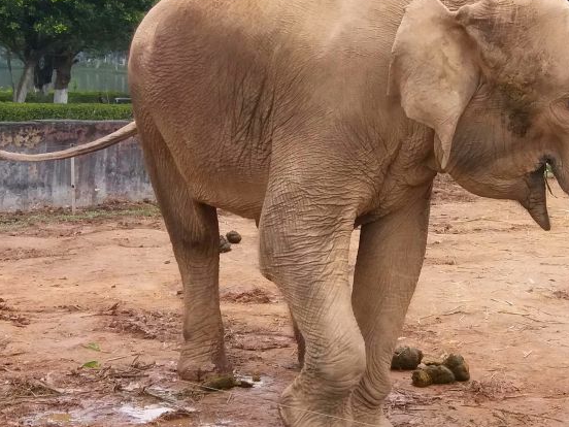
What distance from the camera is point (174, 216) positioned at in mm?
5871

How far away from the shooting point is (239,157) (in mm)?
4997

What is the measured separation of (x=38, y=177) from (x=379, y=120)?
970 centimetres

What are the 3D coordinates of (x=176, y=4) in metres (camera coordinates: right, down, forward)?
(-0.51, -0.99, 5.25)

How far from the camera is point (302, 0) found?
455 cm

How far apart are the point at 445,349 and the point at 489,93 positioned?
109 inches

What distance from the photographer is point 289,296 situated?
4.48 meters

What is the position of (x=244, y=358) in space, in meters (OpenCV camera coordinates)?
(-0.22, 0.83, 6.54)

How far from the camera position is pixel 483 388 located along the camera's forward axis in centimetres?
573

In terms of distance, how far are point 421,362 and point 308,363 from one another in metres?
2.08

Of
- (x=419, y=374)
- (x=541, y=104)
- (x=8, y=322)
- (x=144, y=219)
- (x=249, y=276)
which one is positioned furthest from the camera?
(x=144, y=219)

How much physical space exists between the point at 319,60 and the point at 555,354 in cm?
293

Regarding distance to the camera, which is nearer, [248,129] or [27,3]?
[248,129]

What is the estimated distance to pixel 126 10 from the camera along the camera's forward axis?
28.0 m

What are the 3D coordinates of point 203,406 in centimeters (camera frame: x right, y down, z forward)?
(-38, 92, 544)

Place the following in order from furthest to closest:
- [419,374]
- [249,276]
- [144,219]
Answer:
[144,219], [249,276], [419,374]

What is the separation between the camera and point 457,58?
4148mm

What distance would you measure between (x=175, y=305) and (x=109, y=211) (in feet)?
18.6

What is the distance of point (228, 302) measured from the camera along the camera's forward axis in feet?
27.3

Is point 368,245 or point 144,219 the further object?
point 144,219

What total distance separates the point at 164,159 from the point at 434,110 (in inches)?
83.2

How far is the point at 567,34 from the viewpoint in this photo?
4.16m
